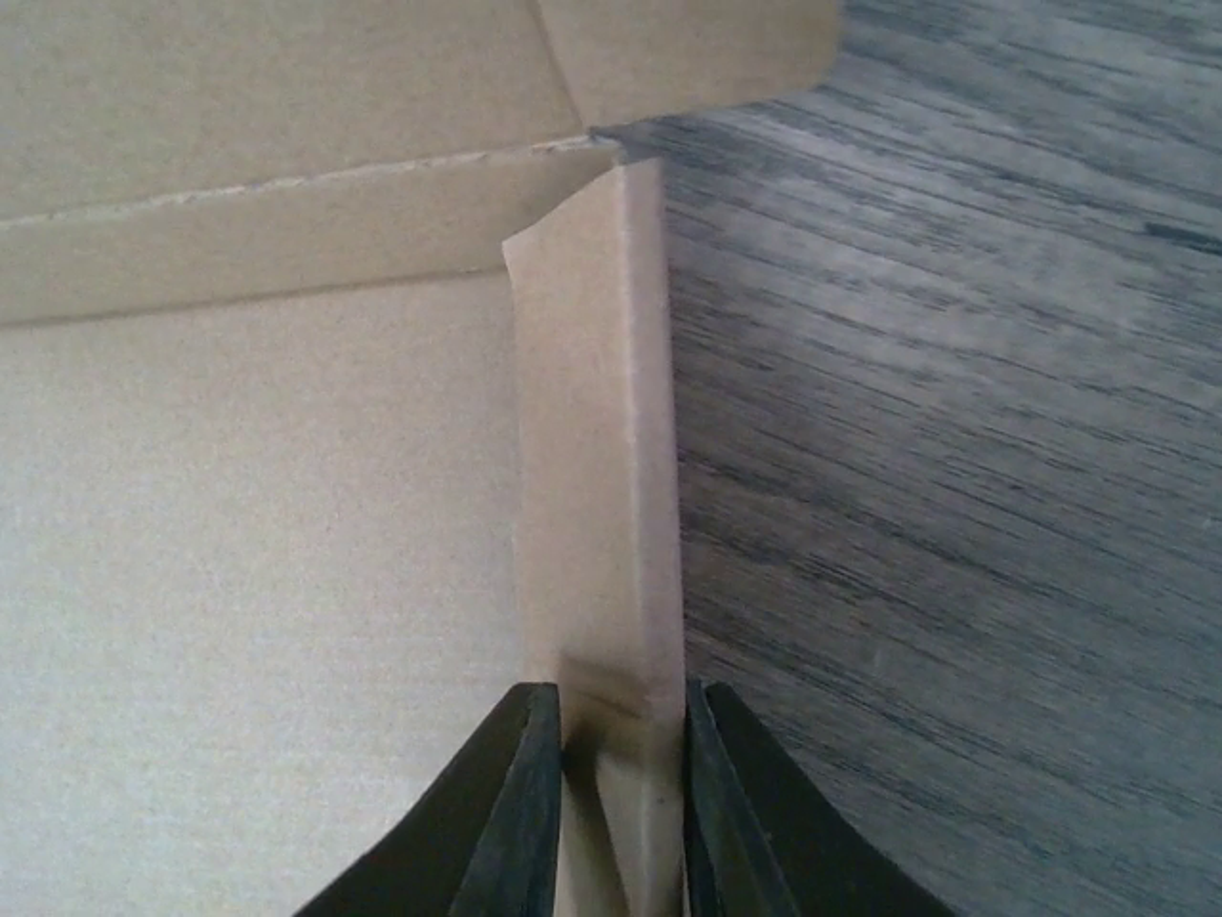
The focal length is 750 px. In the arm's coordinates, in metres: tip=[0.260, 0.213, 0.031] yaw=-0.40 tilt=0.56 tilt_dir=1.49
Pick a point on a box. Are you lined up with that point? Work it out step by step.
Box: pixel (337, 430)
Where the gripper would land: (619, 727)
Gap right in the picture ≈ -0.052 m
Gap up in the picture ≈ 0.042 m
Picture right, in the arm's axes = (cos(yaw), sin(yaw)) = (cos(-0.40), sin(-0.40)) = (0.921, -0.389)
Picture up, in the arm's axes = (-sin(yaw), cos(yaw)) = (0.389, 0.921)
Move = gap right × picture right + gap up × picture up = -0.052 × (0.921, -0.389) + 0.042 × (0.389, 0.921) = (-0.032, 0.059) m
Goal = tip + move = (0.260, 0.213) + (-0.032, 0.059) = (0.228, 0.272) m
Length of the move = √((-0.032)² + 0.059²) = 0.067 m
Lined up (within 0.02 m)? 0.067 ≥ 0.02, so no
